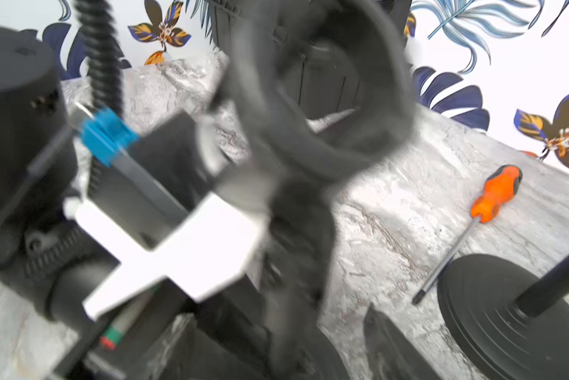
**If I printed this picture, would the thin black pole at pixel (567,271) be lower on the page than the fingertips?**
no

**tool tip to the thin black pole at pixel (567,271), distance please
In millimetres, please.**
around 219 millimetres

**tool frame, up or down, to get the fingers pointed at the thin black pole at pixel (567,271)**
down

